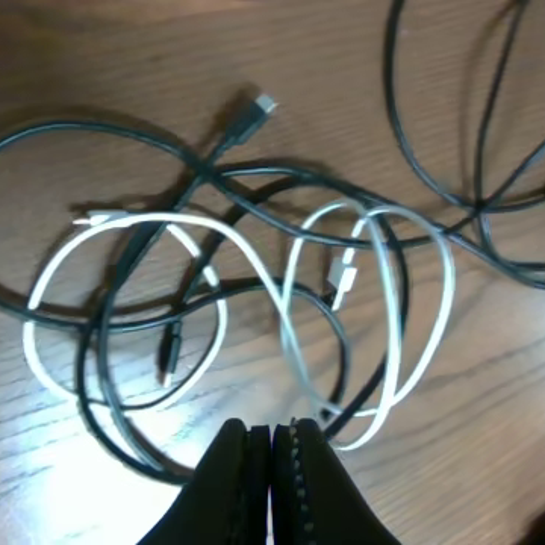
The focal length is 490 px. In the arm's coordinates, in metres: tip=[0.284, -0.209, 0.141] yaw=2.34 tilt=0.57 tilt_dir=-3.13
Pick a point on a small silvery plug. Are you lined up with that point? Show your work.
Small silvery plug: pixel (261, 106)
Where the gripper would land: (266, 447)
Offset right in the image ≈ 0.051 m
Offset up in the image ≈ 0.103 m
Image right, in the arm's axes = (cos(yaw), sin(yaw)) = (cos(2.34), sin(2.34)) = (-0.696, 0.718)
Image up, in the arm's axes = (-sin(yaw), cos(yaw)) = (-0.718, -0.696)
Move = offset right × image right + offset up × image up = 0.051 × (-0.696, 0.718) + 0.103 × (-0.718, -0.696) = (-0.109, -0.035) m
Target = tip + move = (0.284, -0.209) + (-0.109, -0.035) = (0.175, -0.244) m
Length of the move = √((-0.109)² + (-0.035)²) = 0.114 m
Lined up (within 0.02 m)? 0.114 ≥ 0.02, so no
